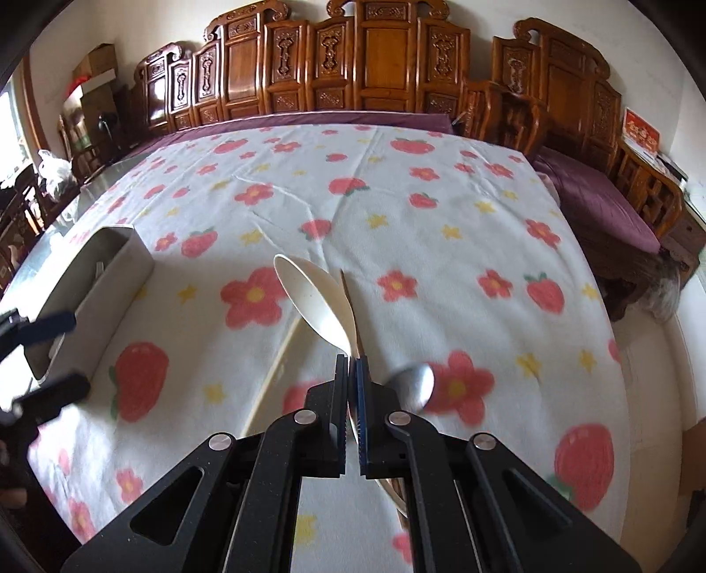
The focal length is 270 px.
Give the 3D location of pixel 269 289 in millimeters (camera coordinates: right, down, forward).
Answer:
(-71, -7, 231)

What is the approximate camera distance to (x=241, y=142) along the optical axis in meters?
0.488

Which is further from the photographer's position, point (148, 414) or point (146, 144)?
point (146, 144)

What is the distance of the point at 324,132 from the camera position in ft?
1.574

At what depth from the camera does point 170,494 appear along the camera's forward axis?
0.043 metres

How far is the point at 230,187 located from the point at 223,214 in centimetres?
7.6

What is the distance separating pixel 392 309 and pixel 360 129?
45.0 cm

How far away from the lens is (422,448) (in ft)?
0.214

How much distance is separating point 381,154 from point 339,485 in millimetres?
434

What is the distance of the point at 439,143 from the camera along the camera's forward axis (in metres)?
0.440

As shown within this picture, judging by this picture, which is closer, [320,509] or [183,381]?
[320,509]

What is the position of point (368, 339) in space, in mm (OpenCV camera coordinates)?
(12, 31, 199)

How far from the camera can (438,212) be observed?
11.55 inches

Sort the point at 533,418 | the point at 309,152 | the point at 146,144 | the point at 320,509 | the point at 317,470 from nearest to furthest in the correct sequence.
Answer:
the point at 317,470, the point at 320,509, the point at 533,418, the point at 309,152, the point at 146,144

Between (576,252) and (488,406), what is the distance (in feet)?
0.824

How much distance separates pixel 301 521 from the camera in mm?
121

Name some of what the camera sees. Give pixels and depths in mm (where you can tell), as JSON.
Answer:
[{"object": "metal spoon", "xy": [416, 386], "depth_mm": 161}, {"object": "white plastic spoon", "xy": [315, 298], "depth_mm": 149}, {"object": "floor", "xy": [652, 353]}]

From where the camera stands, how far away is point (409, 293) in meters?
0.224
